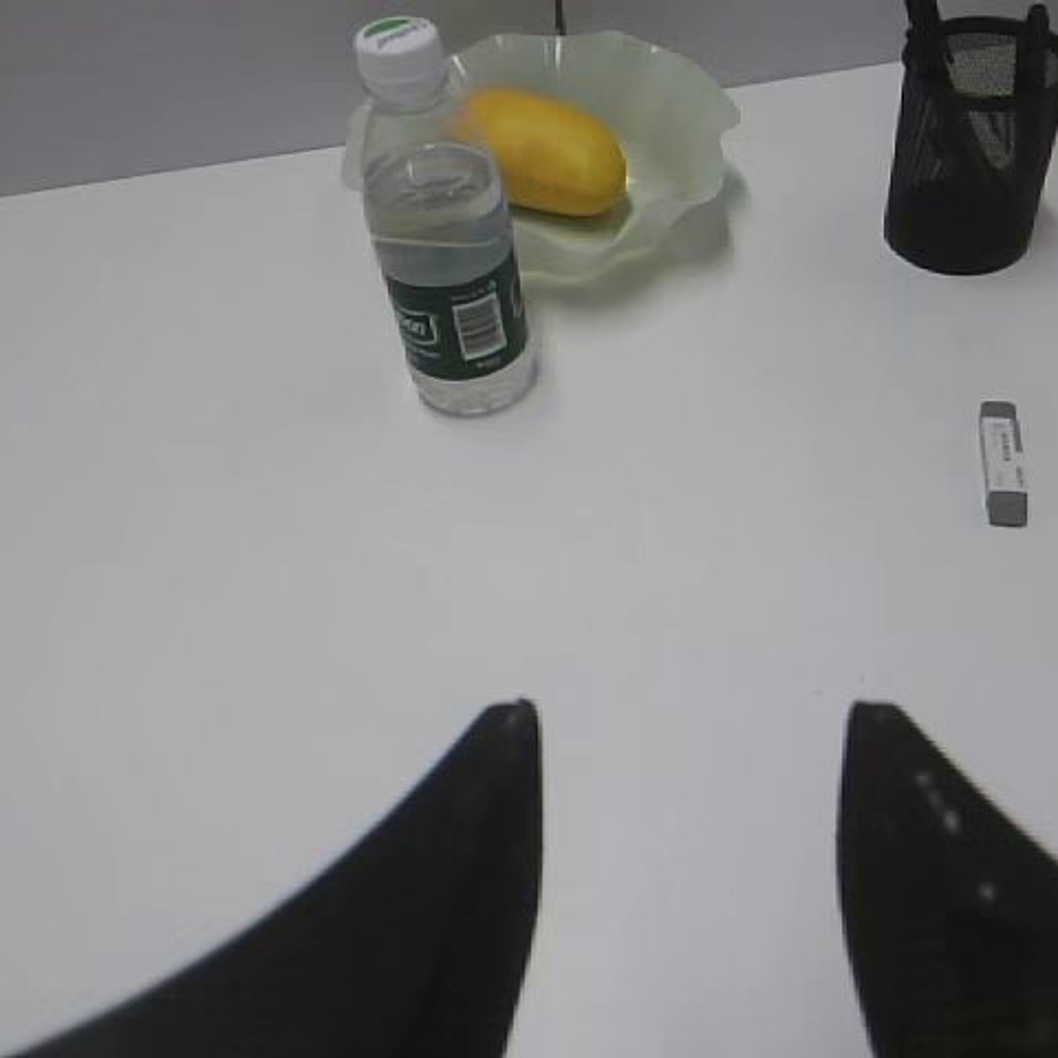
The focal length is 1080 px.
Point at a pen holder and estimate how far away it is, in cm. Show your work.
Pixel: (984, 82)
Edge pixels: (897, 135), (1050, 153)
Size in the image = √((1050 - 897)² + (153 - 135)²) = 154 px
Real size ≈ 7.4 cm
Depth = focal length × real size / size in the image = 1080 × 7.4 / 154 = 51.9 cm
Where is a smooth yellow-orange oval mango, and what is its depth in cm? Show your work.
Pixel: (563, 164)
Edge pixels: (531, 205), (556, 103)
Size in the image = √((556 - 531)² + (205 - 103)²) = 105 px
Real size ≈ 5.7 cm
Depth = focal length × real size / size in the image = 1080 × 5.7 / 105 = 58.6 cm
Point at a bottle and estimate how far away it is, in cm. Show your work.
Pixel: (435, 199)
Edge pixels: (368, 229), (506, 201)
Size in the image = √((506 - 368)² + (229 - 201)²) = 141 px
Real size ≈ 5.6 cm
Depth = focal length × real size / size in the image = 1080 × 5.6 / 141 = 42.9 cm
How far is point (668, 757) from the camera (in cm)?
38.6
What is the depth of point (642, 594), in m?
0.43
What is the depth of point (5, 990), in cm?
33.9
